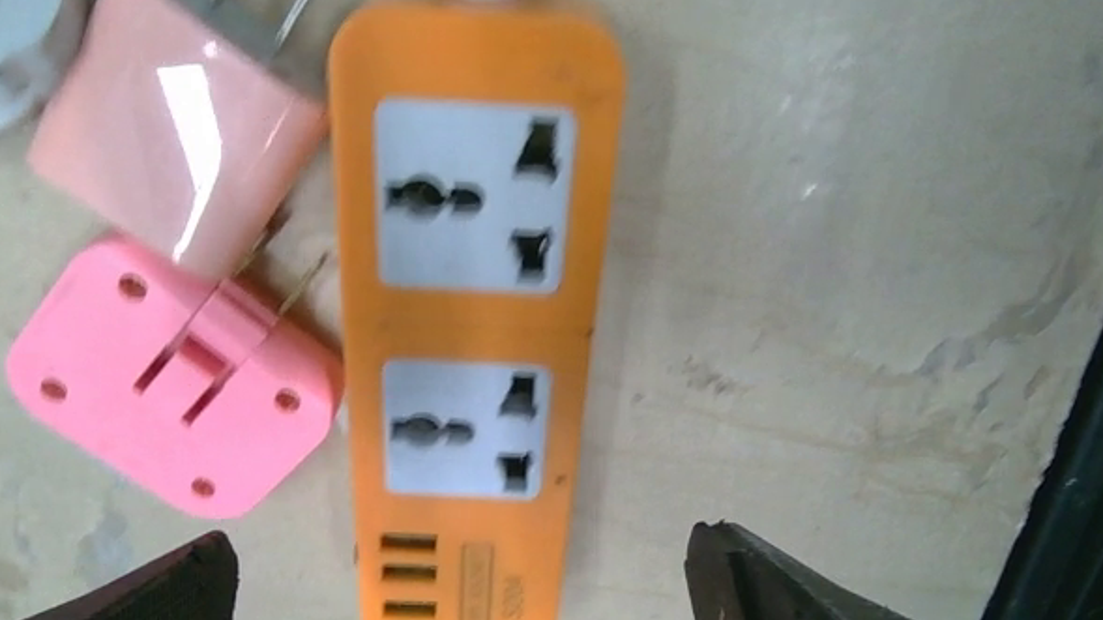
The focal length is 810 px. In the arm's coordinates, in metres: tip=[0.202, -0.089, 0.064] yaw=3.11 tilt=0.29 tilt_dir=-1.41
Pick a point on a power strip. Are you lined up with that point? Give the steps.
Power strip: pixel (474, 85)
Going straight down, the gripper lands at: (487, 453)
Gap right in the picture ≈ -0.001 m
Gap up in the picture ≈ 0.074 m
Picture right, in the arm's axes = (cos(yaw), sin(yaw)) = (cos(3.11), sin(3.11)) = (-1.000, 0.032)
Picture up, in the arm's axes = (-sin(yaw), cos(yaw)) = (-0.032, -1.000)
Move = gap right × picture right + gap up × picture up = -0.001 × (-1.000, 0.032) + 0.074 × (-0.032, -1.000) = (-0.001, -0.074) m
Target = tip + move = (0.202, -0.089) + (-0.001, -0.074) = (0.201, -0.163) m
Length of the move = √((-0.001)² + (-0.074)²) = 0.074 m
Lined up (within 0.02 m)? 0.074 ≥ 0.02, so no
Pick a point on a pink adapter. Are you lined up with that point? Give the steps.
Pink adapter: pixel (165, 369)
Going straight down, the gripper lands at: (487, 453)
Gap right in the picture ≈ -0.072 m
Gap up in the picture ≈ 0.011 m
Picture right, in the arm's axes = (cos(yaw), sin(yaw)) = (cos(3.11), sin(3.11)) = (-1.000, 0.032)
Picture up, in the arm's axes = (-sin(yaw), cos(yaw)) = (-0.032, -1.000)
Move = gap right × picture right + gap up × picture up = -0.072 × (-1.000, 0.032) + 0.011 × (-0.032, -1.000) = (0.072, -0.013) m
Target = tip + move = (0.202, -0.089) + (0.072, -0.013) = (0.274, -0.102) m
Length of the move = √(0.072² + (-0.013)²) = 0.073 m
Lined up (within 0.02 m)? 0.073 ≥ 0.02, so no
